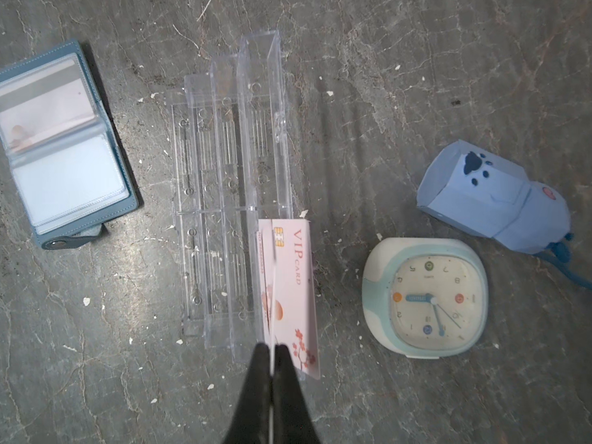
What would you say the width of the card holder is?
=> I'd estimate 100 mm.
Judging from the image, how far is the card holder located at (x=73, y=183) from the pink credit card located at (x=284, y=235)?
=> Looks like 213 mm.
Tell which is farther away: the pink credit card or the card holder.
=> That's the card holder.
